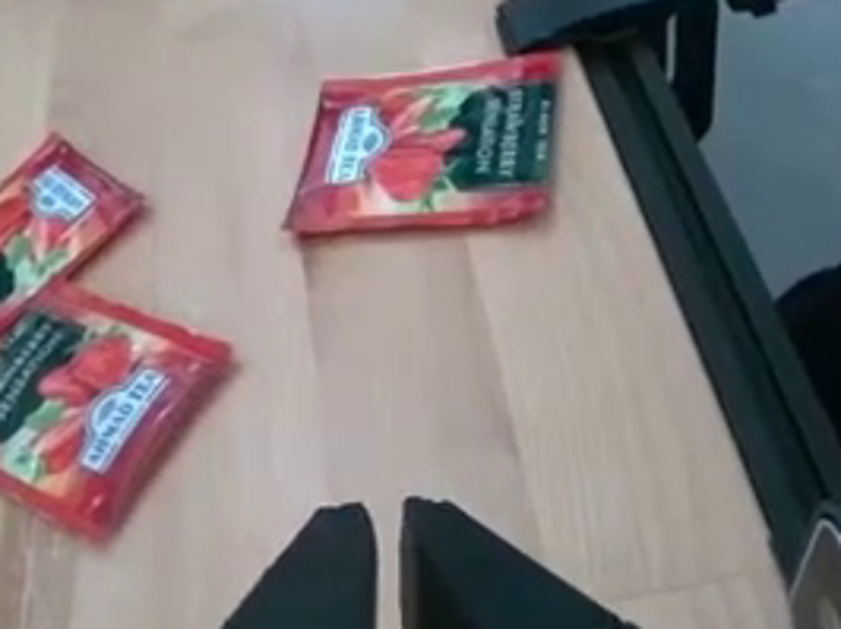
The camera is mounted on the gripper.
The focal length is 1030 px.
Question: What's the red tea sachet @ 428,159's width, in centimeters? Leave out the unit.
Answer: 7.2

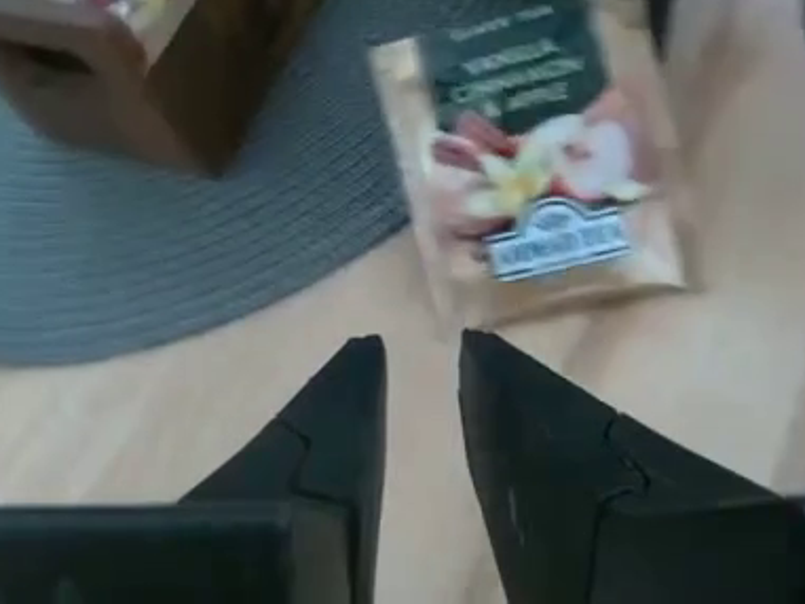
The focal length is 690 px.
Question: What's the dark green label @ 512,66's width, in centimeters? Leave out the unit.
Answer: 2.8

